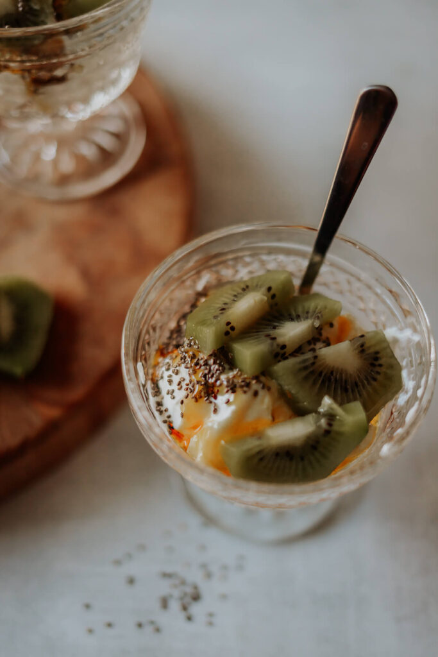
the spot at pixel (117, 213) vs the kiwi slice located at (299, 445) nearer: kiwi slice located at (299, 445)
which nearer the metal spoon located at (351, 169) or the spot at pixel (45, 339): metal spoon located at (351, 169)
measured distance the spot at pixel (45, 339) to the metal spoon located at (351, 169) (centimeters): 14
viewer distance to the spot at pixel (70, 296) (centimeters): 43
estimated depth of the spot at pixel (99, 76) (centimeters): 42
